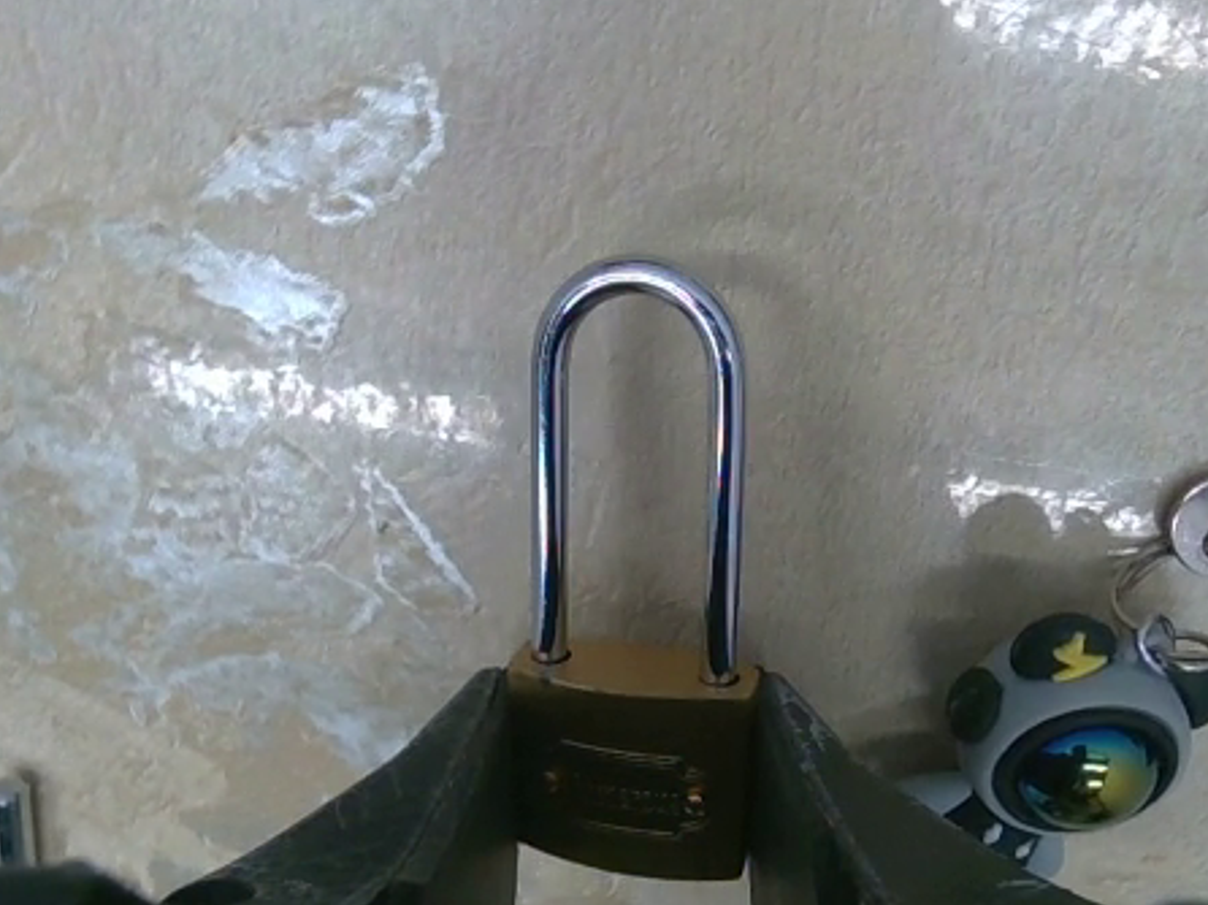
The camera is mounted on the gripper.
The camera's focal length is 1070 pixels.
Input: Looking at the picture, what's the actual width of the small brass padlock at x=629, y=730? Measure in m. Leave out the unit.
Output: 0.026
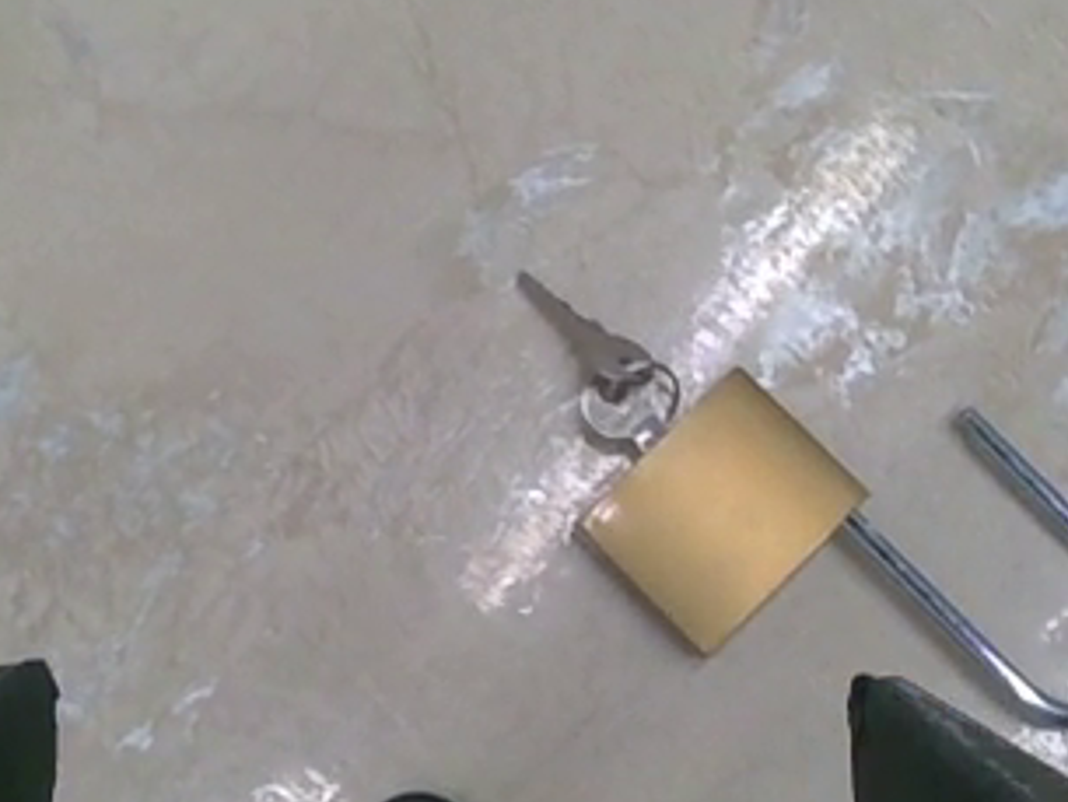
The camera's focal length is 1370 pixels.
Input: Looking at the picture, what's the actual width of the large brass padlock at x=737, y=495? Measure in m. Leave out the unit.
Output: 0.055
